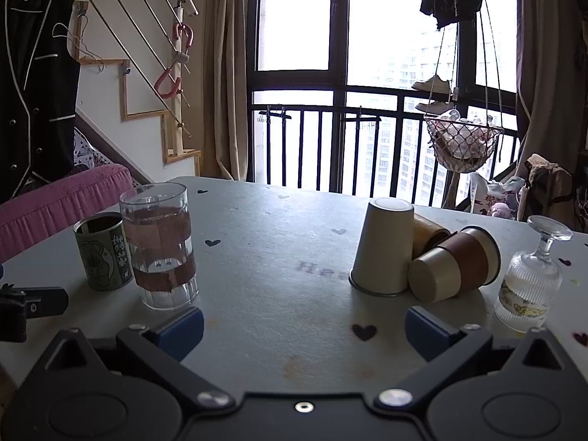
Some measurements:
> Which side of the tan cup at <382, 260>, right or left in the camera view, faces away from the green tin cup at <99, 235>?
Right
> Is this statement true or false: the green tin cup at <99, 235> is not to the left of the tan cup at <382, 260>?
False
